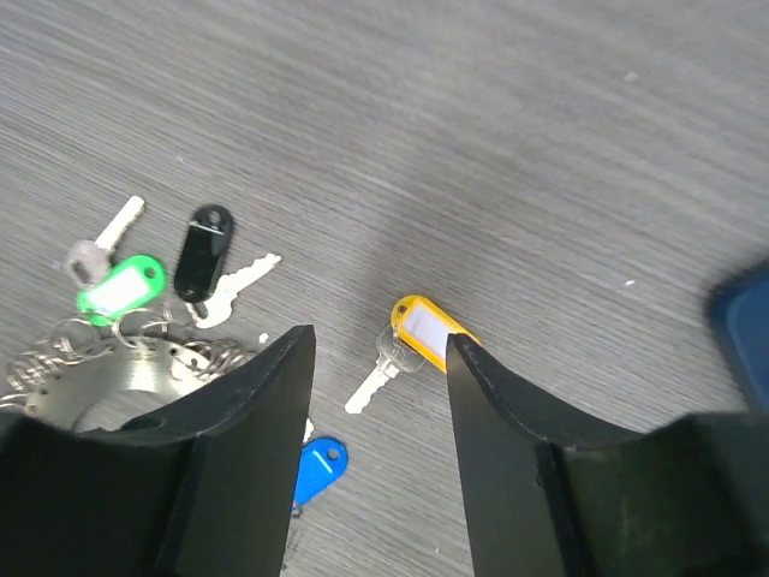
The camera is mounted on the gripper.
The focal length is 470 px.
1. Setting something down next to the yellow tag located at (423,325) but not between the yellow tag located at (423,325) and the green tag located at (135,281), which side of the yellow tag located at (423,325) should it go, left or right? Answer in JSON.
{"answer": "right"}
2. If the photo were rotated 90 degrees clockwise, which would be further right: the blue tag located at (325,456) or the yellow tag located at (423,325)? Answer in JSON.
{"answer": "the yellow tag"}
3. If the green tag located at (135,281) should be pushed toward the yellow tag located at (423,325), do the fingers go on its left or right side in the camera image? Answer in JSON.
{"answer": "left"}
